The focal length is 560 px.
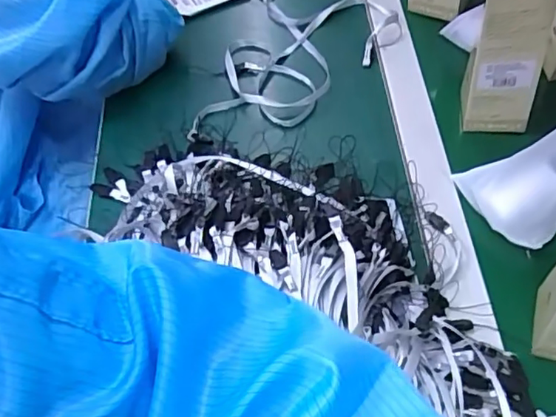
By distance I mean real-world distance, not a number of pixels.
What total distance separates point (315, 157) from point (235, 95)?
0.12m

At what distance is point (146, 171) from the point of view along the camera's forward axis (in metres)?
0.55

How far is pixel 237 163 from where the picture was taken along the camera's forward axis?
0.51m

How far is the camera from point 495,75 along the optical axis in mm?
500

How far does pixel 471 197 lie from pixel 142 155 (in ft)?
1.05

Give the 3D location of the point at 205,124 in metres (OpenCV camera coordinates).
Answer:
(-0.072, -0.087, 0.590)

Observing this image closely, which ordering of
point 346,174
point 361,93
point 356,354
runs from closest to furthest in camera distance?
point 356,354 < point 346,174 < point 361,93

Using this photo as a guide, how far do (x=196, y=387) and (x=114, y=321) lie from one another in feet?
0.20

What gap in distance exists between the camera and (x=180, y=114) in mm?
588

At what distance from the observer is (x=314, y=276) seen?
40.2 cm

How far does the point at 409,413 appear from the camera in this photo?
29.8 centimetres

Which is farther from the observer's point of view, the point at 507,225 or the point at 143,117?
the point at 143,117

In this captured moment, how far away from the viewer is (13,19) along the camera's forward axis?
53.7 centimetres

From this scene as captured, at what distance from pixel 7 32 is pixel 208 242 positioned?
0.29 meters

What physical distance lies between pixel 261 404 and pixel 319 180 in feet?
0.87

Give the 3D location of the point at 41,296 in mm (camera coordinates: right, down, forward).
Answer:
(-117, 44, 296)

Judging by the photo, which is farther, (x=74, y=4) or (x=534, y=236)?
(x=74, y=4)

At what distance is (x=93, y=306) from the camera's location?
1.088 ft

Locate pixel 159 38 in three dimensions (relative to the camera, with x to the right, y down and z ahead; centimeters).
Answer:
(-12.5, -18.3, 62.1)

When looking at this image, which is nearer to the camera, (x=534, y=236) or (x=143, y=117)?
(x=534, y=236)

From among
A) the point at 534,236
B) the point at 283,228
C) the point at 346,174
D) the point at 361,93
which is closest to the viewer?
the point at 283,228

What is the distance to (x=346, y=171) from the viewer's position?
535 mm

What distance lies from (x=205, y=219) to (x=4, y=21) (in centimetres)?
28.0
